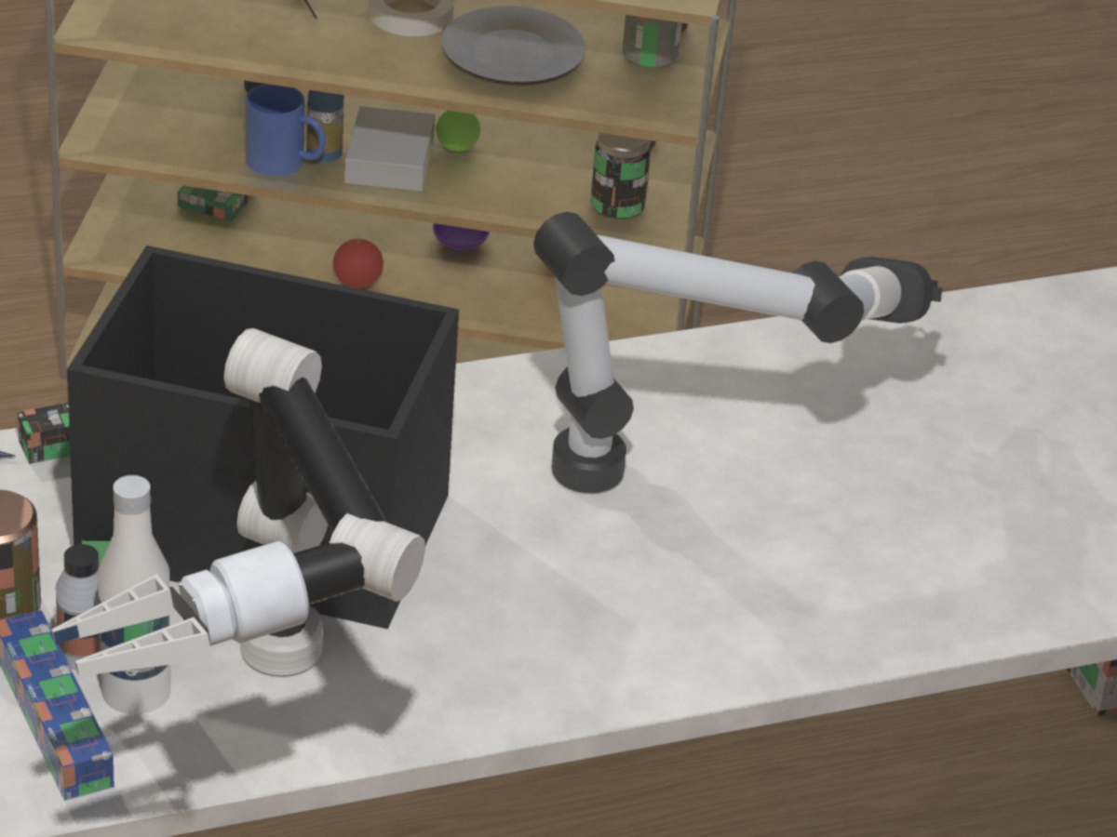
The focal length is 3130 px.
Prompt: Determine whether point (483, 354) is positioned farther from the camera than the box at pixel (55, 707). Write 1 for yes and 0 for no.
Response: 1

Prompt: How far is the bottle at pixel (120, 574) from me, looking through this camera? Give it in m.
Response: 2.62 m.

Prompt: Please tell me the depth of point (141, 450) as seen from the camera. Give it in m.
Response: 2.76 m.

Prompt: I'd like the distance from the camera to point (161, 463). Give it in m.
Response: 2.77 m.

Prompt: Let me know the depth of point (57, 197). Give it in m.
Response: 4.21 m.

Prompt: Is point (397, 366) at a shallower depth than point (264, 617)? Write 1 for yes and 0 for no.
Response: 0

